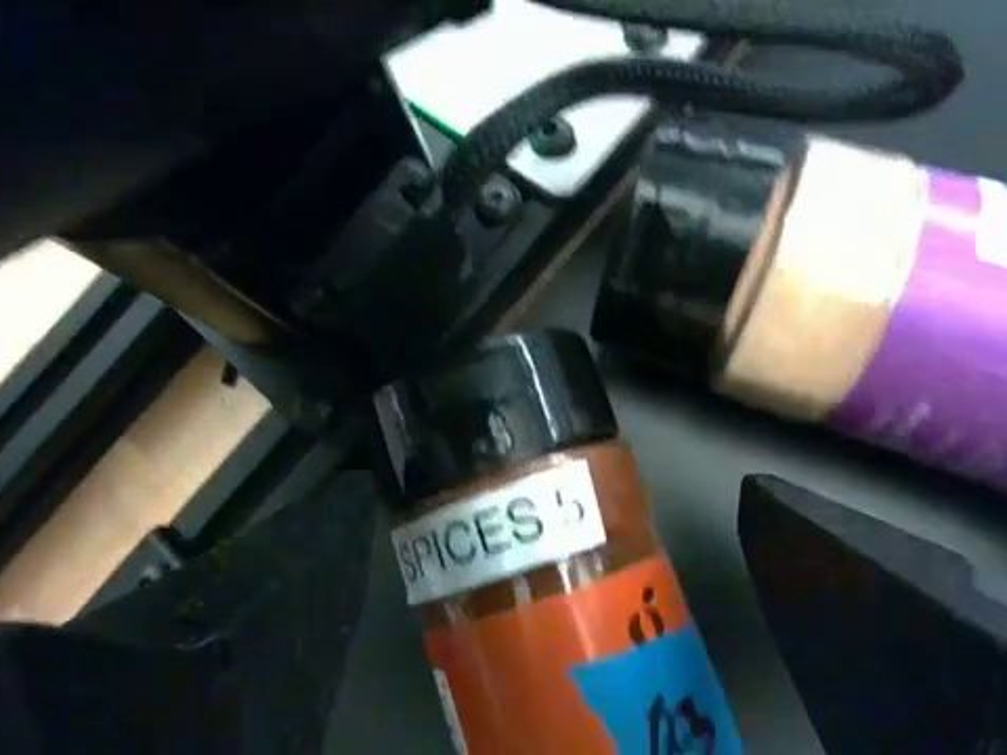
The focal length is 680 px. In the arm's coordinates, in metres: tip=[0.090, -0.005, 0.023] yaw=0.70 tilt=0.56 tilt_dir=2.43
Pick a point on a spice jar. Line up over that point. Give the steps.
Spice jar: pixel (544, 590)
Going straight down, the gripper lands at: (541, 503)
Offset right in the picture ≈ 0.000 m
Offset up in the picture ≈ -0.013 m
Picture right, in the arm's axes = (cos(yaw), sin(yaw)) = (cos(0.70), sin(0.70)) = (0.765, 0.644)
Picture up, in the arm's axes = (-sin(yaw), cos(yaw)) = (-0.644, 0.765)
Move = offset right * picture right + offset up * picture up = 0.000 * (0.765, 0.644) + (-0.013) * (-0.644, 0.765) = (0.008, -0.010) m
Goal = tip + move = (0.090, -0.005) + (0.008, -0.010) = (0.098, -0.015) m
Distance to move = sqrt(0.008^2 + (-0.010)^2) = 0.013 m
Lined up already (within 0.02 m)? 0.013 < 0.02, so yes
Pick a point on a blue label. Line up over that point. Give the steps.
Blue label: pixel (651, 691)
Going straight down, the gripper lands at: (541, 503)
Offset right in the picture ≈ 0.016 m
Offset up in the picture ≈ -0.028 m
Picture right, in the arm's axes = (cos(yaw), sin(yaw)) = (cos(0.70), sin(0.70)) = (0.765, 0.644)
Picture up, in the arm's axes = (-sin(yaw), cos(yaw)) = (-0.644, 0.765)
Move = offset right * picture right + offset up * picture up = 0.016 * (0.765, 0.644) + (-0.028) * (-0.644, 0.765) = (0.030, -0.011) m
Goal = tip + move = (0.090, -0.005) + (0.030, -0.011) = (0.120, -0.016) m
Distance to move = sqrt(0.030^2 + (-0.011)^2) = 0.032 m
Lined up already (within 0.02 m)? 0.032 >= 0.02, so no
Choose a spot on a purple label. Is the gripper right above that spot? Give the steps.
Purple label: pixel (997, 391)
Going straight down, the gripper lands at: (541, 503)
Offset right in the picture ≈ 0.069 m
Offset up in the picture ≈ 0.015 m
Picture right, in the arm's axes = (cos(yaw), sin(yaw)) = (cos(0.70), sin(0.70)) = (0.765, 0.644)
Picture up, in the arm's axes = (-sin(yaw), cos(yaw)) = (-0.644, 0.765)
Move = offset right * picture right + offset up * picture up = 0.069 * (0.765, 0.644) + 0.015 * (-0.644, 0.765) = (0.043, 0.056) m
Goal = tip + move = (0.090, -0.005) + (0.043, 0.056) = (0.133, 0.051) m
Distance to move = sqrt(0.043^2 + 0.056^2) = 0.071 m
Lined up (within 0.02 m)? 0.071 >= 0.02, so no
